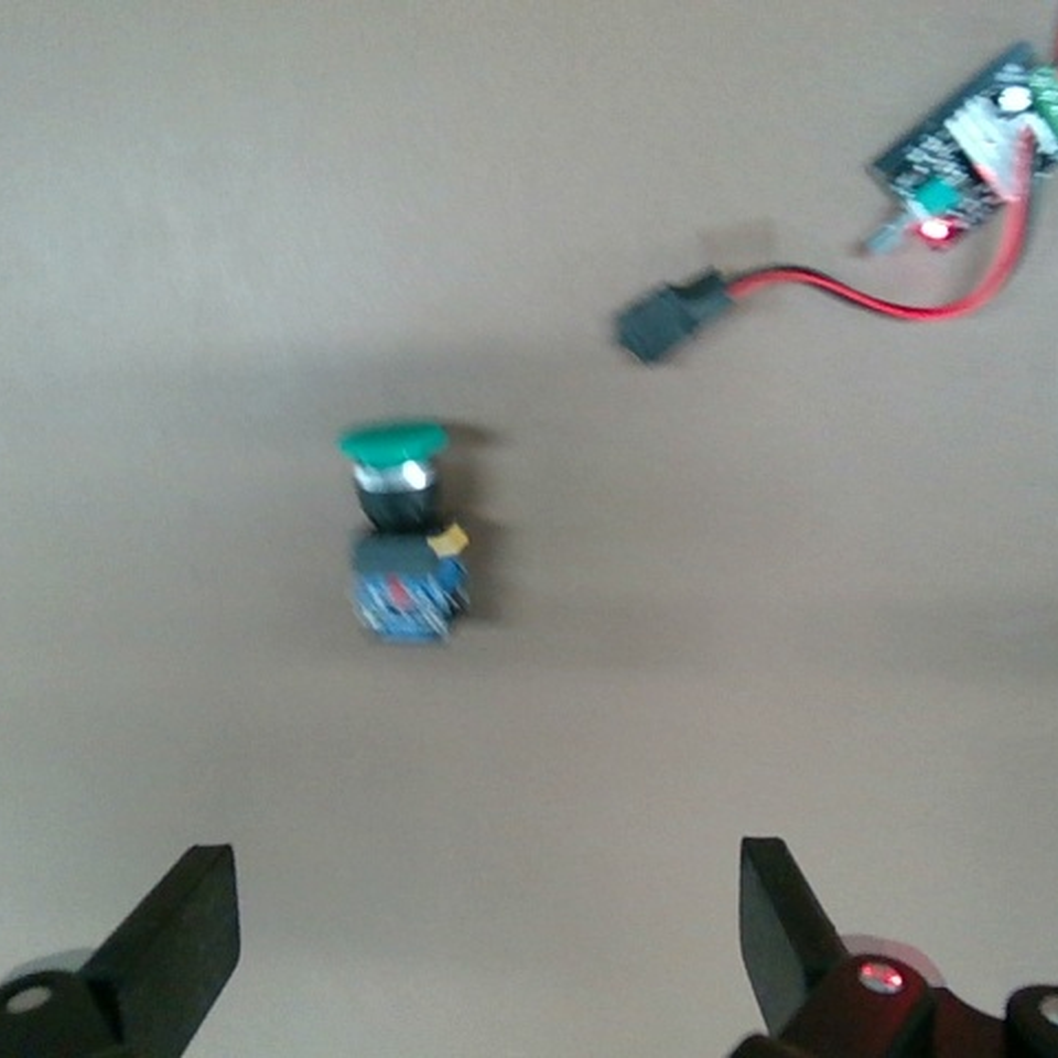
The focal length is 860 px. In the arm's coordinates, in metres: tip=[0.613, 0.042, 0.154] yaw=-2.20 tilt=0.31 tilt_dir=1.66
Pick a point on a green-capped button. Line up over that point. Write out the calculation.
Green-capped button: pixel (380, 441)
Where the gripper would land: (624, 577)
Offset right in the image: about -0.083 m
Offset up in the image: about 0.053 m
Image right, in the arm's axes = (cos(yaw), sin(yaw)) = (cos(-2.20), sin(-2.20)) = (-0.589, -0.808)
Image up, in the arm's axes = (-sin(yaw), cos(yaw)) = (0.808, -0.589)
Move = offset right * image right + offset up * image up = -0.083 * (-0.589, -0.808) + 0.053 * (0.808, -0.589) = (0.092, 0.036) m
Target = tip + move = (0.613, 0.042) + (0.092, 0.036) = (0.705, 0.078) m
Distance to move = sqrt(0.092^2 + 0.036^2) = 0.099 m
Lined up before moving (within 0.02 m)? 0.099 >= 0.02, so no
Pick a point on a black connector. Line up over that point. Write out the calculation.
Black connector: pixel (660, 320)
Where the gripper would land: (624, 577)
Offset right in the image: about 0.013 m
Offset up in the image: about 0.094 m
Image right, in the arm's axes = (cos(yaw), sin(yaw)) = (cos(-2.20), sin(-2.20)) = (-0.589, -0.808)
Image up, in the arm's axes = (-sin(yaw), cos(yaw)) = (0.808, -0.589)
Move = offset right * image right + offset up * image up = 0.013 * (-0.589, -0.808) + 0.094 * (0.808, -0.589) = (0.068, -0.066) m
Target = tip + move = (0.613, 0.042) + (0.068, -0.066) = (0.681, -0.024) m
Distance to move = sqrt(0.068^2 + (-0.066)^2) = 0.095 m
Lined up before moving (within 0.02 m)? 0.095 >= 0.02, so no
